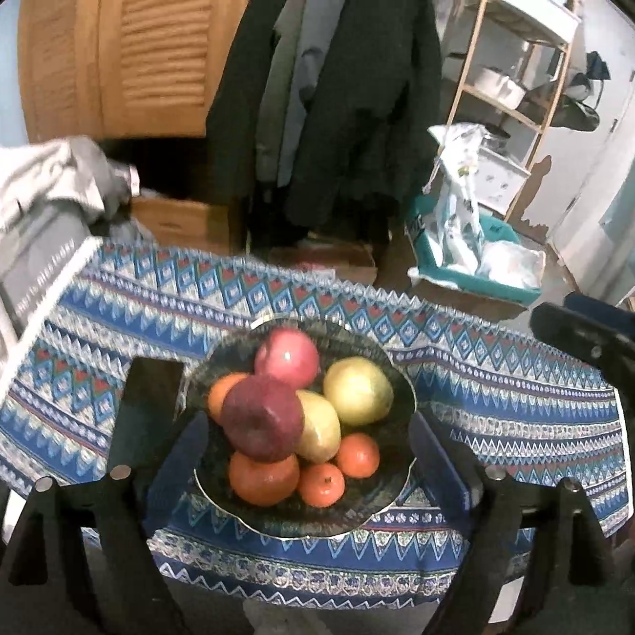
Input: Point to a blue patterned cloth, then give the depth in millimeters.
Output: (504, 391), 384 millimeters
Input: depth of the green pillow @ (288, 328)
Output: No green pillow visible.
Input: Find a dark bowl. Give the pixel, then the depth in millimeters.
Output: (399, 391), 309 millimeters
Input: Where in the image do you see a flat black phone, and how far from the camera (in millimeters)?
Output: (148, 411), 293 millimeters
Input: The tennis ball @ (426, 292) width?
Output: Tennis ball not visible.
